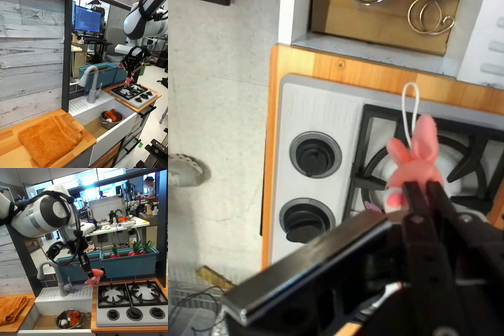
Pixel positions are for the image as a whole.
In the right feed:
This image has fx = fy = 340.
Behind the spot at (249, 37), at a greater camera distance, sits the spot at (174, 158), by 17 centimetres.
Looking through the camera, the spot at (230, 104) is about 95 centimetres away.
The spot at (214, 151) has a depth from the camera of 103 centimetres.
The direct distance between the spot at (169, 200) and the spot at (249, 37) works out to 60 centimetres.
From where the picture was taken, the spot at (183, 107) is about 97 centimetres away.
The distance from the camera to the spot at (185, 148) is 104 centimetres.
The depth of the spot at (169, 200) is 114 centimetres.
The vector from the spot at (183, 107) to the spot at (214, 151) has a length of 14 centimetres.
